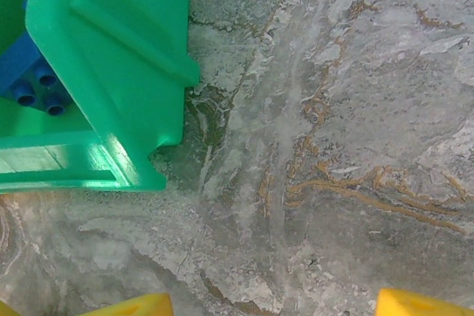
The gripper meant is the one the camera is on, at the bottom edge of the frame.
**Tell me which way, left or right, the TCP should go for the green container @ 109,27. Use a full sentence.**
To grasp the green container @ 109,27, the jaws have to slide left.

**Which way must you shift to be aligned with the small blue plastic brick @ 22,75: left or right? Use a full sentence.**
Aligning the TCP with the small blue plastic brick @ 22,75 requires a shift to the left.

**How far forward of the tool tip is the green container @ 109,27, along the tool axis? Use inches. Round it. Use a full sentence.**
In the pointing direction, the distance still to close between the jaws and the green container @ 109,27 is 2 inches.

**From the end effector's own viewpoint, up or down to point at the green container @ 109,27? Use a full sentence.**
To aim directly at the green container @ 109,27, the end effector must shift, in its own camera frame, up.

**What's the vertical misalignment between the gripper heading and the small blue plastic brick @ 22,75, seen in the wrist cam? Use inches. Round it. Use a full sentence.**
In end-effector coordinates, the vertical delta from the gripper's pointing axis to the small blue plastic brick @ 22,75 is 2 inches up.

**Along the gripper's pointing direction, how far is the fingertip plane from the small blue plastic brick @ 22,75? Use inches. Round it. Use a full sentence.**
The approach-axis offset between the TCP and the small blue plastic brick @ 22,75 is 4 inches.

